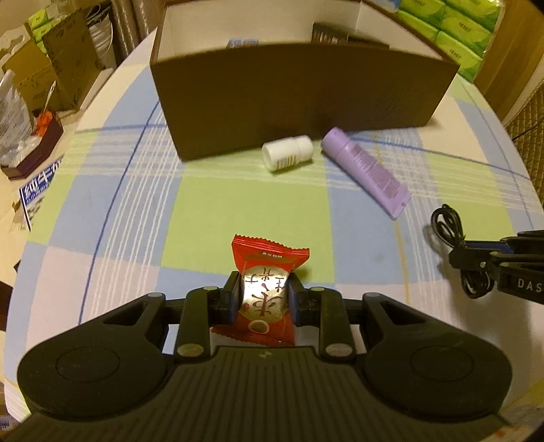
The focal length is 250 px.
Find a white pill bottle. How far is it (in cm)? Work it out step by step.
Pixel: (287, 156)
Edge pixels: (284, 138), (292, 167)
Size in pixels = sqrt((292 - 284)**2 + (167 - 138)**2) = 30 px
Actual size ~ 2.9 cm
Distance = focal length * actual size / size in pixels = 250 * 2.9 / 30 = 24.2 cm
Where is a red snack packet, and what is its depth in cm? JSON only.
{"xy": [267, 275], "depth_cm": 13.8}
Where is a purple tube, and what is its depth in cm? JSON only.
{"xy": [365, 171], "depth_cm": 23.3}
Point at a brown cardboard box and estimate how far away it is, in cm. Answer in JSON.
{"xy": [299, 98], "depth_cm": 21.5}
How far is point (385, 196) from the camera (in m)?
0.229
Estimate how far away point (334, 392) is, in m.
0.045
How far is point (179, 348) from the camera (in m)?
0.061
